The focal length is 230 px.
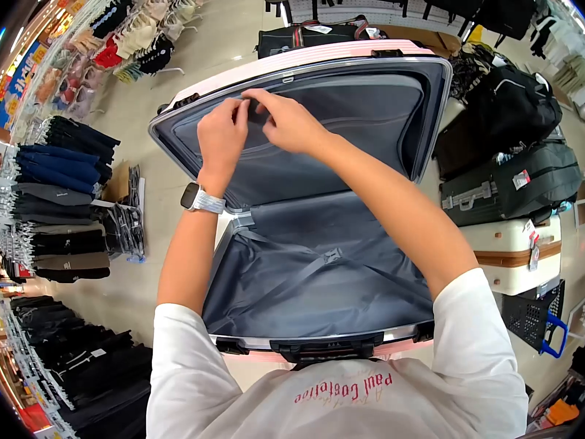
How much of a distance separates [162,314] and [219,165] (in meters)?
0.223

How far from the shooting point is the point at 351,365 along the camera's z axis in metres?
0.276

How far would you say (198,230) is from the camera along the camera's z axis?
298 millimetres

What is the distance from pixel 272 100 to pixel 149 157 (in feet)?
5.678

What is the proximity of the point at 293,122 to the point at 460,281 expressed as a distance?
0.292 meters

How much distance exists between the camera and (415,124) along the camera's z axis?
1.419 feet

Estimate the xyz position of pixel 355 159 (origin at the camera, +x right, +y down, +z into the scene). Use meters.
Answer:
(0.081, -0.077, 0.276)

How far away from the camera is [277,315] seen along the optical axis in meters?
0.557

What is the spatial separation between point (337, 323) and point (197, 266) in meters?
0.363

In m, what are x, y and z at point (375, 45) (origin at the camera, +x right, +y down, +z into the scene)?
(0.152, -0.323, 0.305)

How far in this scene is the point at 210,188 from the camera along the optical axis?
0.307 m

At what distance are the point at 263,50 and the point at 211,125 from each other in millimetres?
513

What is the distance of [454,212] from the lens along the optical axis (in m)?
1.099

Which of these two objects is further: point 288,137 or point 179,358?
point 288,137

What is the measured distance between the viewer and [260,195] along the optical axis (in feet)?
2.133

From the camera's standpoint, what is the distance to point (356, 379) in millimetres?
243

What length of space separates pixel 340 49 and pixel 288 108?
173 millimetres

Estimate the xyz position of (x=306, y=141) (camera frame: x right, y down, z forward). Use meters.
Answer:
(0.019, -0.106, 0.293)

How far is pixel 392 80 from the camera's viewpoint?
30.7cm
